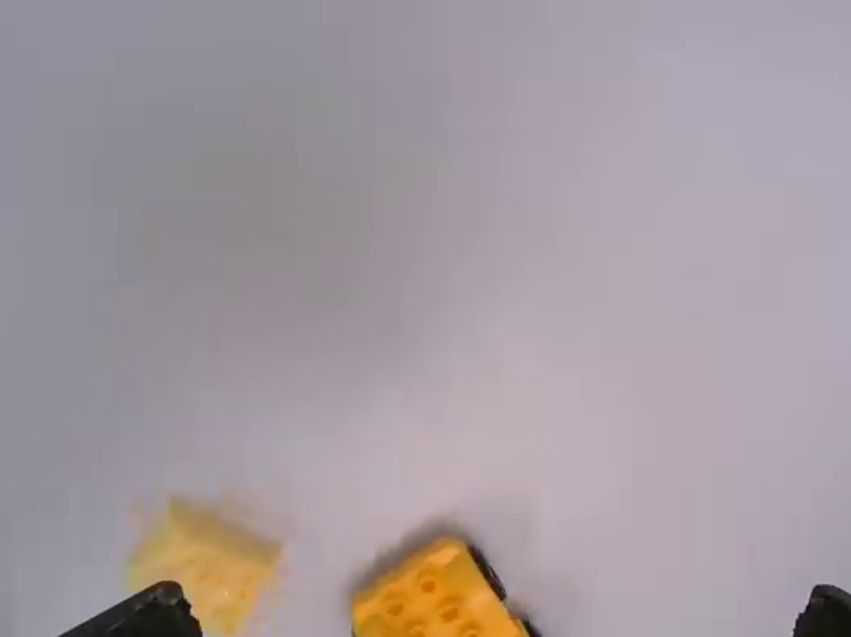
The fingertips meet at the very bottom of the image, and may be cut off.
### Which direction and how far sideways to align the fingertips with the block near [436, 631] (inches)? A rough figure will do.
Something like 1in left.

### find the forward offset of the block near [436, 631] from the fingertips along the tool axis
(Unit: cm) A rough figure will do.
I'd say 11cm.

